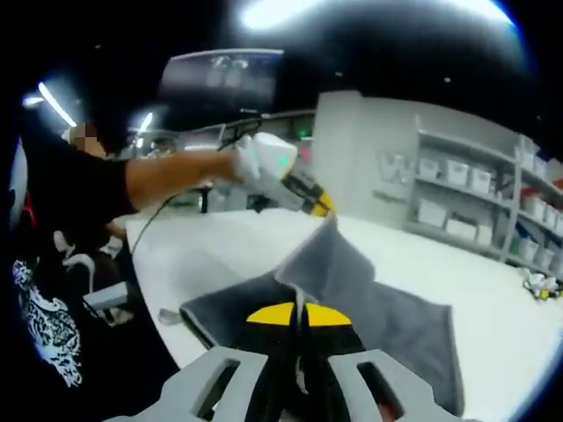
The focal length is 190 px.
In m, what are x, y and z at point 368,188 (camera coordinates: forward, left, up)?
(2.604, -1.138, 0.462)

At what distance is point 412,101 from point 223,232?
3.147 metres

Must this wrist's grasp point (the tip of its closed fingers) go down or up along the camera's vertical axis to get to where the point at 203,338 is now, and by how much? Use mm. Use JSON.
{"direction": "down", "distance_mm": 85}

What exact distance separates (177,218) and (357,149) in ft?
8.856

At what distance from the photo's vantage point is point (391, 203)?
2.433 metres

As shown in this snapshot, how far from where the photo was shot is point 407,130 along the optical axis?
2151mm

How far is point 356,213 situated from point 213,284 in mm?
2711

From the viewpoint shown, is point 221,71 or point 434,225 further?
point 434,225

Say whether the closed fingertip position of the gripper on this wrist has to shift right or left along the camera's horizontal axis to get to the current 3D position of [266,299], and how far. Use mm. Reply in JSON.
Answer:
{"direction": "left", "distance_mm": 51}

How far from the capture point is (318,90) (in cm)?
275.5

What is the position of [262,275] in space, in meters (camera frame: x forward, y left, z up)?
(0.343, 0.056, -0.107)

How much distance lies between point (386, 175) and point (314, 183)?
257.3 centimetres

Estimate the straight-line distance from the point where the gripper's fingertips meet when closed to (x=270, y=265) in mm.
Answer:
273

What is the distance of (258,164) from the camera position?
214mm

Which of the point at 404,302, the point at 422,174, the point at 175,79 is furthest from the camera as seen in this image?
the point at 422,174

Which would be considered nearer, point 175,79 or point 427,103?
point 175,79

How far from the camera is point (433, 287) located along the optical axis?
1.164ft

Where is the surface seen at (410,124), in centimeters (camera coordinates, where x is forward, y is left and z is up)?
(211.0, -176.8, 142.2)

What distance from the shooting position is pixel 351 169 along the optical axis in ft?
8.619

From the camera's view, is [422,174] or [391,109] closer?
[422,174]

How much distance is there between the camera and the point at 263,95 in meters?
0.624

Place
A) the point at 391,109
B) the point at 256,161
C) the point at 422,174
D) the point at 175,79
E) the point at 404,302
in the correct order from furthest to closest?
the point at 391,109
the point at 422,174
the point at 175,79
the point at 404,302
the point at 256,161

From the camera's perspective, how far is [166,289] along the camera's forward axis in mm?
237

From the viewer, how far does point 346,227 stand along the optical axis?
87.5cm

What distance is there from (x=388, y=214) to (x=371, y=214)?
25.8 centimetres

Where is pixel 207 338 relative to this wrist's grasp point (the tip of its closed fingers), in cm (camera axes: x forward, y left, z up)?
(4.0, 10.9, -8.2)

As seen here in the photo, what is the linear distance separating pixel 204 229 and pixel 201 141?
442 millimetres
